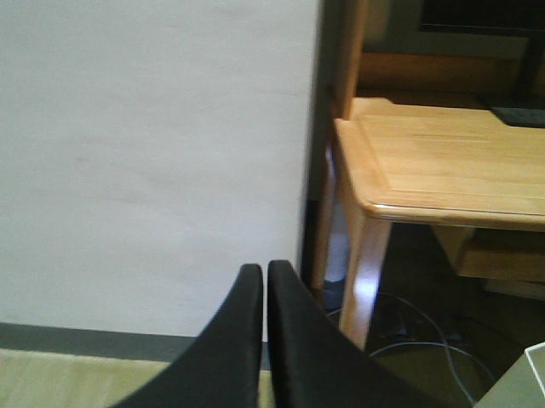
Camera-to-spot at (x=220, y=292) range (cm)? 101.7 cm
Camera-to-spot at (x=203, y=316) range (cm)? 106.1 cm
Camera-to-spot at (x=207, y=304) range (cm)? 103.9 cm
